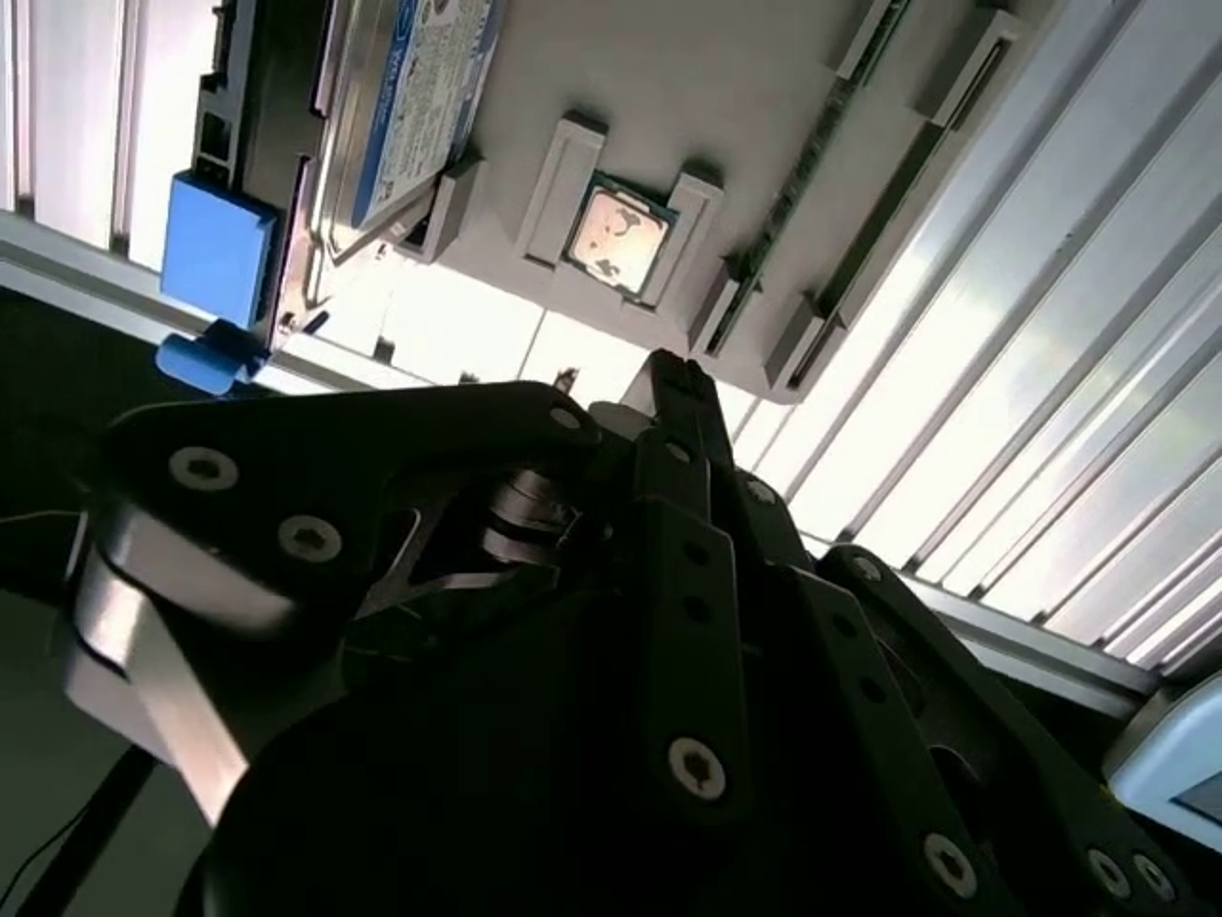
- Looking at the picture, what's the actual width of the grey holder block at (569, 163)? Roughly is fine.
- 18 mm.
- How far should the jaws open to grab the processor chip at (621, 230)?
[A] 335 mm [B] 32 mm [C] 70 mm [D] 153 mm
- [B]
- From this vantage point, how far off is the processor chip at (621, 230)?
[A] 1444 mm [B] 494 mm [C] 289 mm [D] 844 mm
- [C]
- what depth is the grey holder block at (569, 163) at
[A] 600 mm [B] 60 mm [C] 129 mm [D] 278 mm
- [D]
